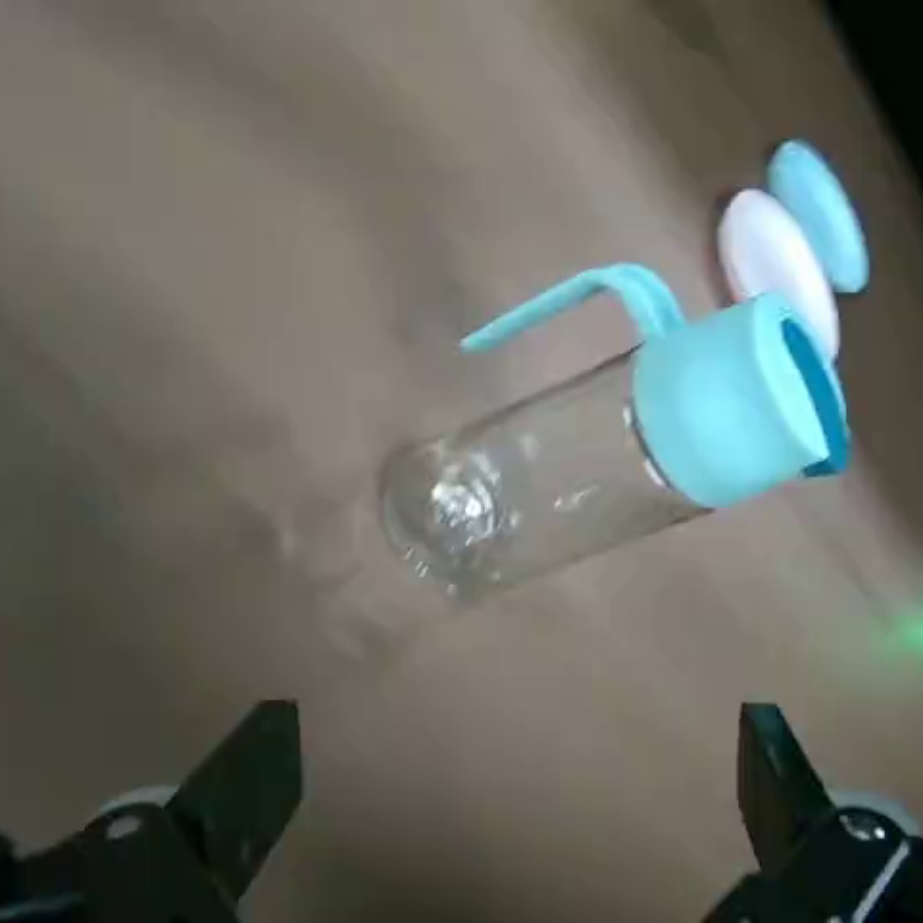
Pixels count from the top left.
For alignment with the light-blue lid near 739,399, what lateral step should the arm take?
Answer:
right by 6.2 centimeters
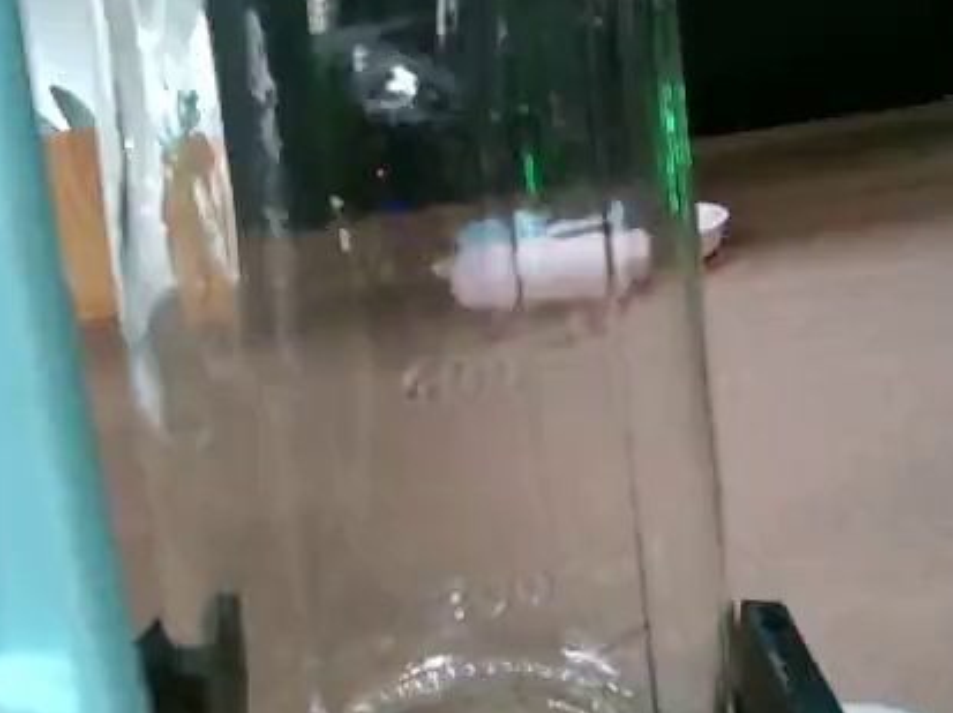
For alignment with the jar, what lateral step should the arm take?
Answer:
left by 0.8 centimeters
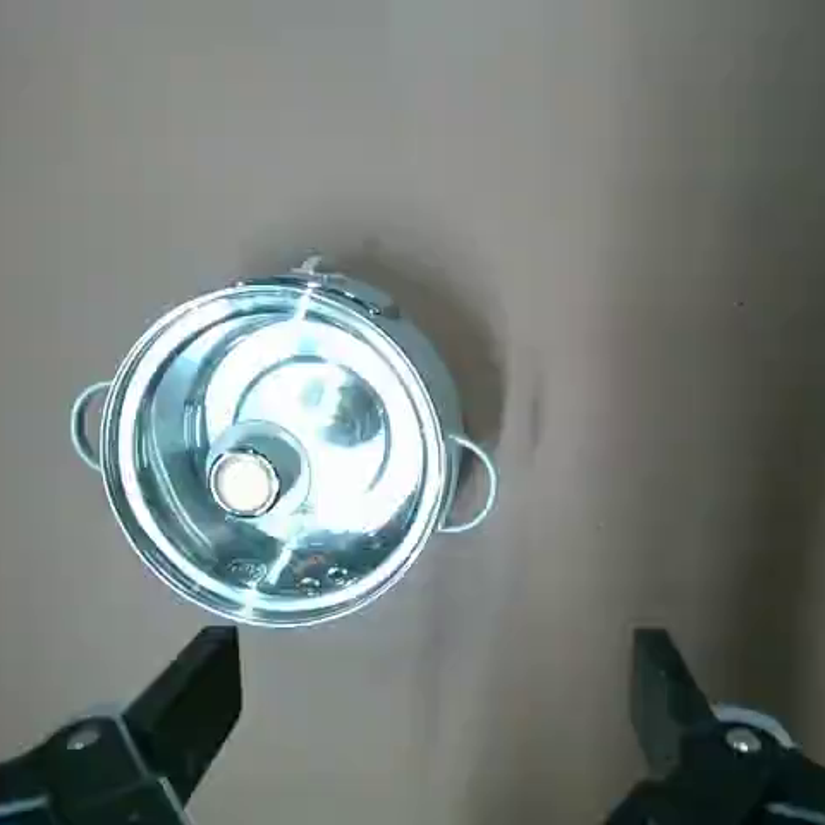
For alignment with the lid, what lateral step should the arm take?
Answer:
left by 12.5 centimeters
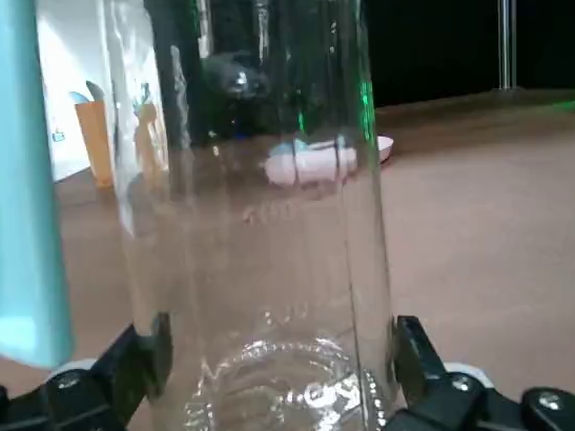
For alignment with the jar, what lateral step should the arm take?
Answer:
left by 0.6 centimeters
